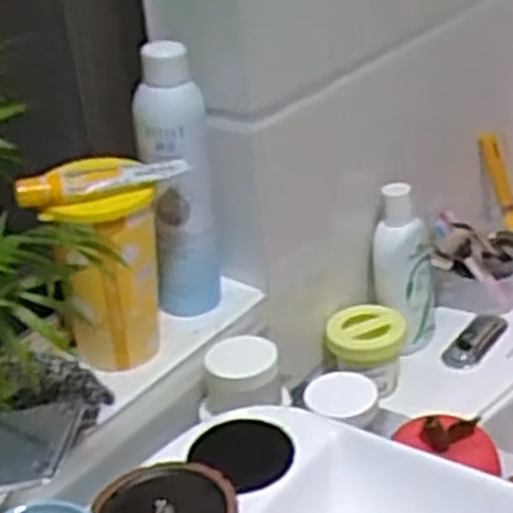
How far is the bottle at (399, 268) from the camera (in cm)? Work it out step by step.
Edges: (397, 181), (410, 353)
True span ≈ 18.5 cm
Span in the image = √((410 − 397)² + (353 − 181)²) = 172 px
Focal length ≈ 900 px
Distance = focal length × true span / span in the image = 900 × 18.5 / 172 = 96.8 cm
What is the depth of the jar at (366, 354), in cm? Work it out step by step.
Edges: (380, 305), (380, 398)
True span ≈ 9.7 cm
Span in the image = 398 − 305 = 93 px
Distance = focal length × true span / span in the image = 900 × 9.7 / 93 = 93.9 cm
